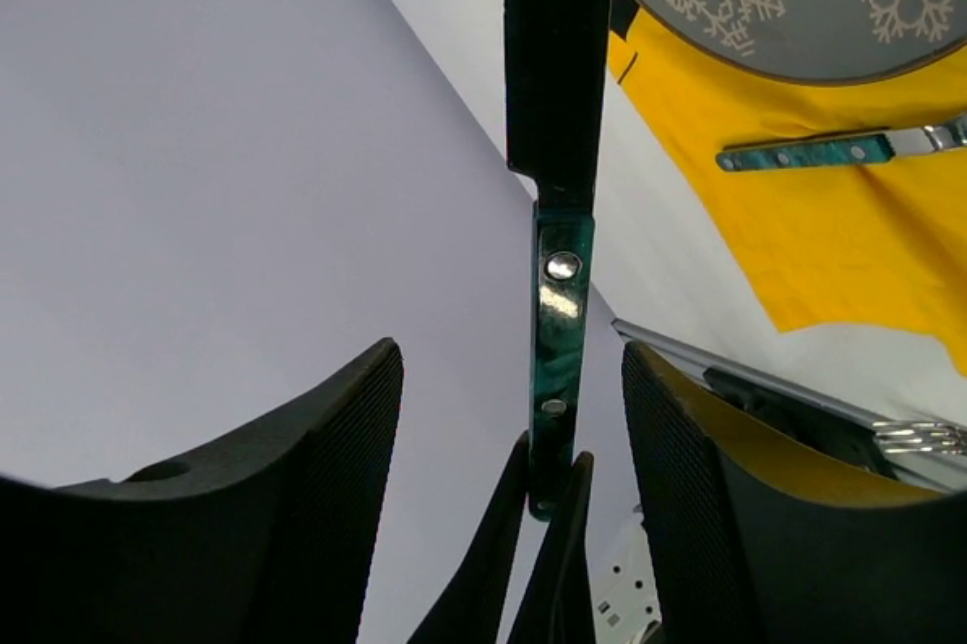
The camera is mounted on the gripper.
Along the gripper's pointing direction, the yellow cloth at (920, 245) lies ahead of the fingertips by 9 cm.
In this image, the yellow cloth sits on the gripper's right.
